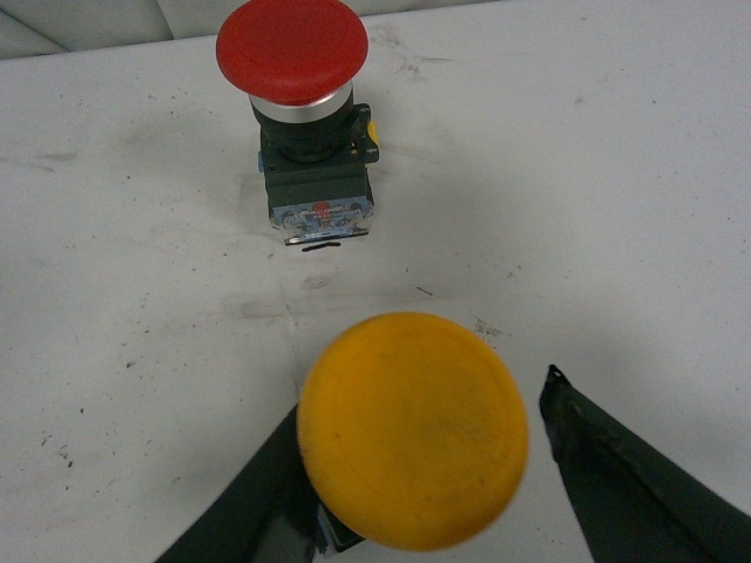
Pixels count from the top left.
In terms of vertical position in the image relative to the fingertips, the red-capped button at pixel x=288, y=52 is further up.
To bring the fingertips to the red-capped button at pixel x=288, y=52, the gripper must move 3 cm to the left, 6 cm up and 5 cm forward.
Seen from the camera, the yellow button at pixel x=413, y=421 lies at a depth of 7 cm.
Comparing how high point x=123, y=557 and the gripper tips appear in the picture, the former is lower.
